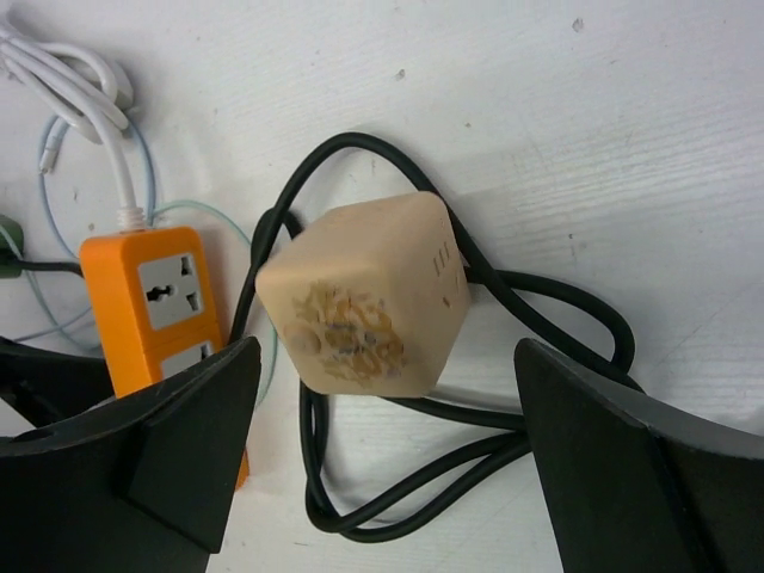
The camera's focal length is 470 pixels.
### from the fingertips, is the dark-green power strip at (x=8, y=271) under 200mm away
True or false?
false

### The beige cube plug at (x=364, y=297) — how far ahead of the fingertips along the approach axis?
The beige cube plug at (x=364, y=297): 6mm.

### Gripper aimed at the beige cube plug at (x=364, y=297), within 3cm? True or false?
true

